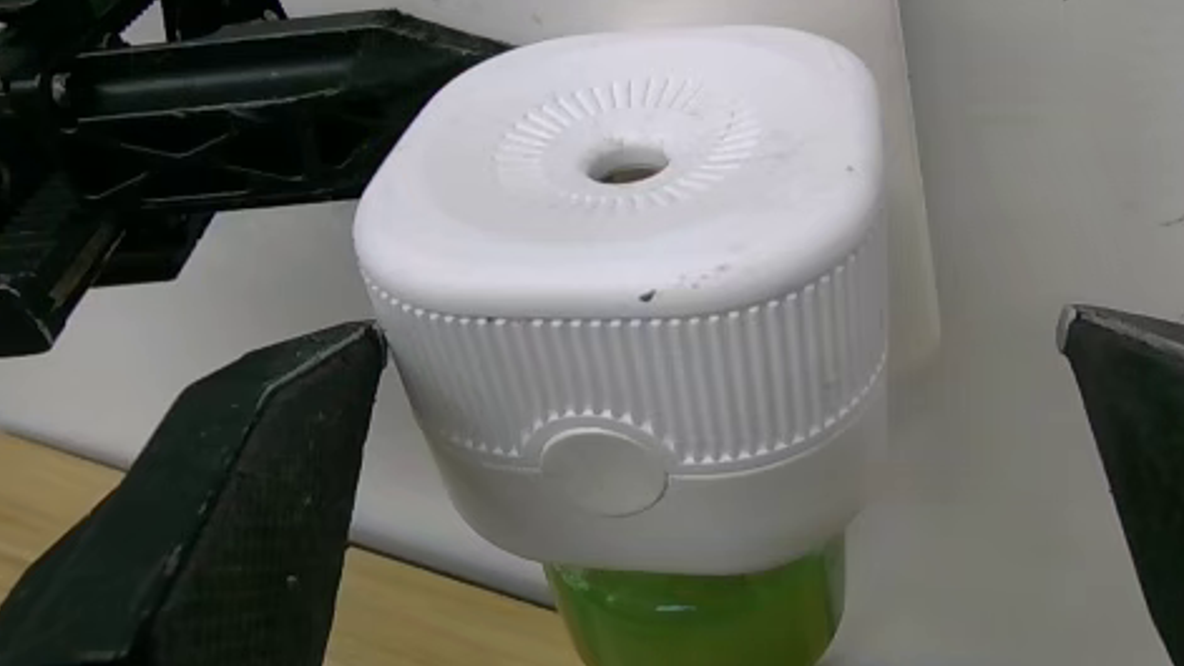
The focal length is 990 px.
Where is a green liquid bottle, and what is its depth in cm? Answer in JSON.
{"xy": [697, 624], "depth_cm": 11.5}
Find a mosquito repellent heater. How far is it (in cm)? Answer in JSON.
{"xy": [632, 287], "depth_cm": 8.6}
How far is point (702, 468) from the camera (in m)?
0.09
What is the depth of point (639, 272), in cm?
8.6
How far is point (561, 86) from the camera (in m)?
0.12
